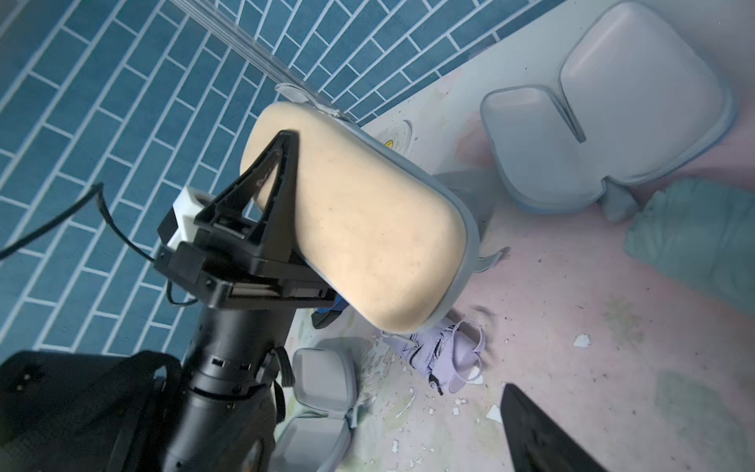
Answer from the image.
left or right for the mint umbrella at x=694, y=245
right

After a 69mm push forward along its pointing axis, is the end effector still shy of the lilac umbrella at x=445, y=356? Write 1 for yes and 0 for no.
1

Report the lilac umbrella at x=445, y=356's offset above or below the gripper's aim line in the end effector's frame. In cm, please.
12.4cm down

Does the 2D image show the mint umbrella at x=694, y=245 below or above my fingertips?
above

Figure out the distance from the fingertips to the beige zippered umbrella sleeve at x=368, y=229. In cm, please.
6.9cm

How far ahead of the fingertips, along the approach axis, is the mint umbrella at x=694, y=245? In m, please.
0.084m

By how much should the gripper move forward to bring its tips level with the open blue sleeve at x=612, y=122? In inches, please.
8.5in

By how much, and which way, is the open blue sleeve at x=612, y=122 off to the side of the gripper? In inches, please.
8.7in to the right

